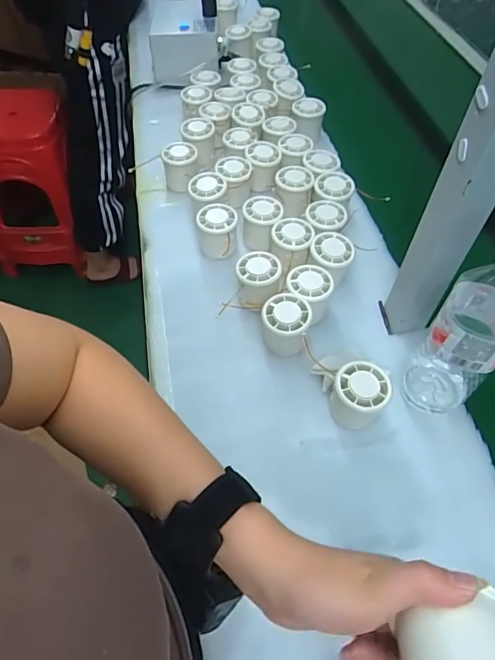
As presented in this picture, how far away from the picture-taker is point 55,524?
17.1 cm

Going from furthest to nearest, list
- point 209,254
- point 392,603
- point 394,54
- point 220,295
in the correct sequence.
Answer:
point 394,54 > point 209,254 > point 220,295 > point 392,603

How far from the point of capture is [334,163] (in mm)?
678

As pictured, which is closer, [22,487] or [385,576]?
[22,487]

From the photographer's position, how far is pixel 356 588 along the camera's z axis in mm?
226

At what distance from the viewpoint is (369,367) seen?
483 millimetres

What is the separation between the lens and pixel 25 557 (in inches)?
6.07

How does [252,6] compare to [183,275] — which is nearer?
[183,275]

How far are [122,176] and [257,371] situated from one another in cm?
103.2

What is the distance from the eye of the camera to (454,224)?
431mm

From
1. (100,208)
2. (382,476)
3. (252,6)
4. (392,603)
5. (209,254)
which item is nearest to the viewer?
(392,603)

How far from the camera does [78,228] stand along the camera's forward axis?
58.56 inches

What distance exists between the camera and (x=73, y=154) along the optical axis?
4.294 ft

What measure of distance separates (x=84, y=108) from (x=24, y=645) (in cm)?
135.3

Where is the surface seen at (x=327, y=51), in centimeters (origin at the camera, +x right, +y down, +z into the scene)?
(21.4, -75.3, 122.0)

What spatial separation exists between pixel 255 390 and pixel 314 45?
3.665 feet

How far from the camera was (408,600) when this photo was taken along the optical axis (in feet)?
0.714

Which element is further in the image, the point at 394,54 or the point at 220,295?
the point at 394,54

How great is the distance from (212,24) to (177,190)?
39.2 cm

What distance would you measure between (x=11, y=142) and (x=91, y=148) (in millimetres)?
223

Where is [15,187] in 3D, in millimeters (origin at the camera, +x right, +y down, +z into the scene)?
(-709, -436, 1367)

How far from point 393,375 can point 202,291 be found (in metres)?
0.250

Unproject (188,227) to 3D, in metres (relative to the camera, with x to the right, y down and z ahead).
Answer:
(-0.088, -0.154, 0.678)
